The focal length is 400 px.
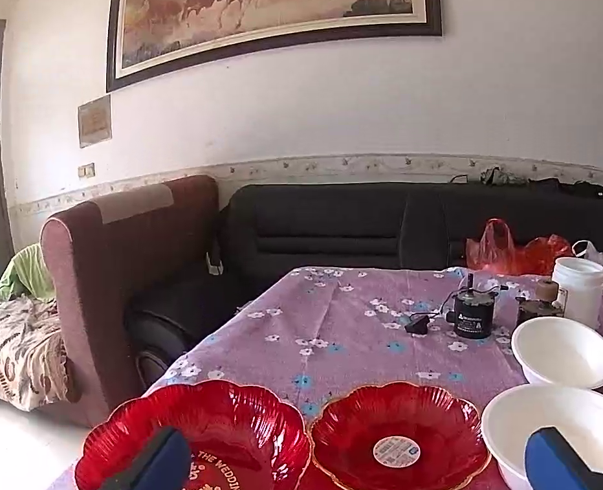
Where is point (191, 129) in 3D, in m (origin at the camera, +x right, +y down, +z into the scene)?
(-0.612, -0.646, 2.088)

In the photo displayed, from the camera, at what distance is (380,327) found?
1.905 ft

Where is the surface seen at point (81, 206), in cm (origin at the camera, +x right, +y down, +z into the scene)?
(-78.5, -16.4, 126.6)

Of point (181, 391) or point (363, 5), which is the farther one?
point (363, 5)

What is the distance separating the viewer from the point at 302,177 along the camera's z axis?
196.0 centimetres

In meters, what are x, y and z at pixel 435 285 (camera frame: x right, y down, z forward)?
(0.255, 0.073, 0.725)

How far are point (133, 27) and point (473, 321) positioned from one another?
249.5 centimetres

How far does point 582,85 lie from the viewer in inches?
56.71

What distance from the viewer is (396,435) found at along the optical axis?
1.121 ft

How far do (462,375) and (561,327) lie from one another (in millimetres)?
146

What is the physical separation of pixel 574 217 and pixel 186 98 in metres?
2.006

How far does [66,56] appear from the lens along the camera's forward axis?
88.46 inches

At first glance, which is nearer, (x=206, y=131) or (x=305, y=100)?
(x=305, y=100)

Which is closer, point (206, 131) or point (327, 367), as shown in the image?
point (327, 367)

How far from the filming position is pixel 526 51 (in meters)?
1.498

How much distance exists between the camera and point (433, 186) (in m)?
1.655

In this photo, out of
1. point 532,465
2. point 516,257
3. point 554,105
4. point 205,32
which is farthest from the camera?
point 205,32

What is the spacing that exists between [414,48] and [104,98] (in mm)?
1849

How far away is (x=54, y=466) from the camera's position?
4.020 ft

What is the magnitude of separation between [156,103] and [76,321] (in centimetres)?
137.6

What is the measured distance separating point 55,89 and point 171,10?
1.097m

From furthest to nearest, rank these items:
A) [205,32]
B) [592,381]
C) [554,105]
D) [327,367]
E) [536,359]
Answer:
1. [205,32]
2. [554,105]
3. [327,367]
4. [536,359]
5. [592,381]

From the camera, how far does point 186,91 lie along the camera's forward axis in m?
2.047
